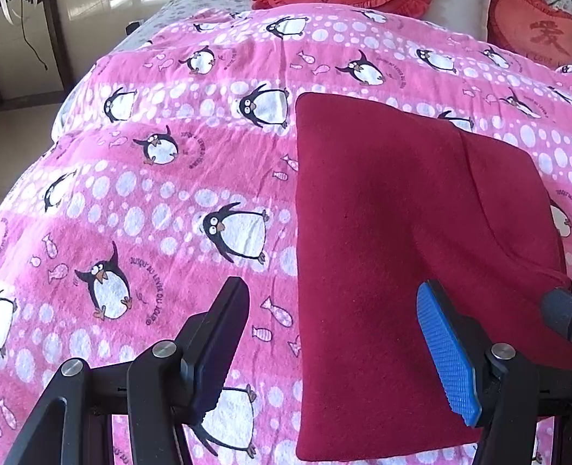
From the camera, the spot at (51,263) is more distant than the spot at (518,207) by 31 millimeters.
The z-distance from the camera to the spot at (114,356) is 196 millimeters.
Between the spot at (541,90) and the spot at (457,166), the one that lies farther from the camera is the spot at (541,90).
The depth of the spot at (153,303) is 221 millimeters.
The camera sees the spot at (267,94) at a depth of 317 millimeters.
